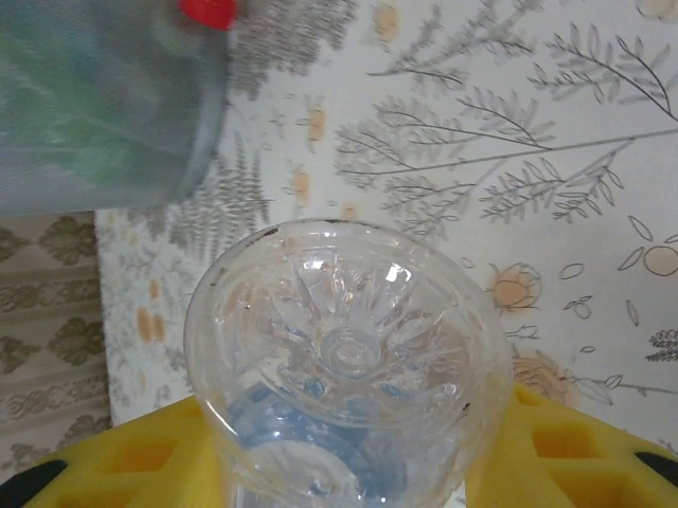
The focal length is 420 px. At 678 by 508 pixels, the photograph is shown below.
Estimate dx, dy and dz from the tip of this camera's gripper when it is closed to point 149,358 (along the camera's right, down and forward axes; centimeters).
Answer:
(-20.4, 7.5, 34.1)

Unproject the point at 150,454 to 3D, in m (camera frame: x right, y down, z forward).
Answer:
(-0.030, 0.032, 0.064)

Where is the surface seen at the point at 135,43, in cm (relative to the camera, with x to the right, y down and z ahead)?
(-11.9, -12.0, 23.5)

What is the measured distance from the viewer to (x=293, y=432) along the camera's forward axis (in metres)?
0.076

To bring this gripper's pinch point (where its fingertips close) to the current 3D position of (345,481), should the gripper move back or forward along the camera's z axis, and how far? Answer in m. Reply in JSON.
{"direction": "back", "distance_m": 0.018}

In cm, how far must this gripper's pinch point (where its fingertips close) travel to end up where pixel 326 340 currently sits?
1.9

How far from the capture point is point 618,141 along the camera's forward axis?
0.130 m

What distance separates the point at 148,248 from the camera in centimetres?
41.3

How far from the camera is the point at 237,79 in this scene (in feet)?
0.910

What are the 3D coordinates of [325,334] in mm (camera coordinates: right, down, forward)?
(-3, 17, 88)

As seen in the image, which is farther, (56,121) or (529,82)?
(56,121)

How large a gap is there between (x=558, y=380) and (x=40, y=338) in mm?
627

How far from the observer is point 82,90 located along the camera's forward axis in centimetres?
22.3

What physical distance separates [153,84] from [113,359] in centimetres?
40.6

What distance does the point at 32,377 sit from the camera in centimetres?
53.9

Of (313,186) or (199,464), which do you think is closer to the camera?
(199,464)

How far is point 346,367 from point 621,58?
0.129m

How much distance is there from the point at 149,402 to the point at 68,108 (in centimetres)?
33.3

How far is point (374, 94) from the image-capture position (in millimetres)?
198

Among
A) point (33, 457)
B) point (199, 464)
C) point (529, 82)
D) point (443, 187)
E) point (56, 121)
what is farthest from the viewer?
point (33, 457)

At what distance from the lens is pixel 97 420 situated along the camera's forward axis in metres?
0.594

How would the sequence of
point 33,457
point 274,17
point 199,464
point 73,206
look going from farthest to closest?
point 33,457 → point 73,206 → point 274,17 → point 199,464

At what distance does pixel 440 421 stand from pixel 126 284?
472 millimetres

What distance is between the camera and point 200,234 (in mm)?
332

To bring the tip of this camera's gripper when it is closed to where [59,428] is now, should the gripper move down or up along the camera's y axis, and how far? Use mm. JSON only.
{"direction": "down", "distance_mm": 204}

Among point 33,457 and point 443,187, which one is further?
point 33,457

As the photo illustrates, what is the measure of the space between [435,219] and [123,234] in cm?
40.3
